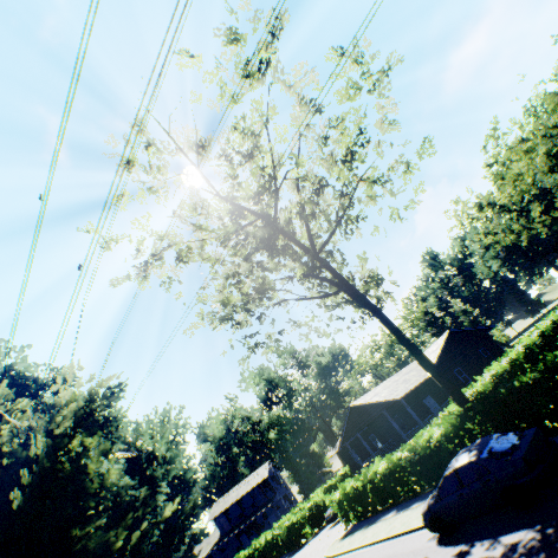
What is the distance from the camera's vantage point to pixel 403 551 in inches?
481

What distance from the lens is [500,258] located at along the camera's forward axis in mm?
78000

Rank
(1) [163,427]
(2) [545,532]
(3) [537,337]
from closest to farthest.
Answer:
1. (2) [545,532]
2. (3) [537,337]
3. (1) [163,427]

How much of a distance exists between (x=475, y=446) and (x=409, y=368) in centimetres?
2703

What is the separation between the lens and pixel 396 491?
1872cm

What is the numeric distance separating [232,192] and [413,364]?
26.4m

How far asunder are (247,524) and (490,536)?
161 feet

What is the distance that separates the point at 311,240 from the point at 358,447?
30.5m

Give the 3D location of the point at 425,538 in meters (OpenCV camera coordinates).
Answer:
(5.05, 8.94, 11.95)

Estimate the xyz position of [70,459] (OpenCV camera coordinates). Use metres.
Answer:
(-2.09, 1.82, 3.72)

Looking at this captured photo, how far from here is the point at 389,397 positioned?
2907 centimetres

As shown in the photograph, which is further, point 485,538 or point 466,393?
point 466,393

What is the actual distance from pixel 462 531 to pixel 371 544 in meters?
7.09

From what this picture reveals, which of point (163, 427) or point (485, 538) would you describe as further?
point (163, 427)

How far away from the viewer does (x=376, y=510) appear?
2105 cm

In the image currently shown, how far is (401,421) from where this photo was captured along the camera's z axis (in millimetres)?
38942

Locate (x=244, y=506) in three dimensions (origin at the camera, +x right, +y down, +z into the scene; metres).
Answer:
(-5.19, 34.55, 54.25)

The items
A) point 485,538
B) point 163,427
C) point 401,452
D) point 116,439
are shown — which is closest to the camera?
point 485,538

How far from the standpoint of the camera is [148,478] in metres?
32.8

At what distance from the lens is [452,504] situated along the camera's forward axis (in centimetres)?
1035

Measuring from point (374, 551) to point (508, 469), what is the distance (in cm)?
883

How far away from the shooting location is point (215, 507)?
56846mm

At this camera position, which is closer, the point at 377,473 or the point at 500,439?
the point at 500,439
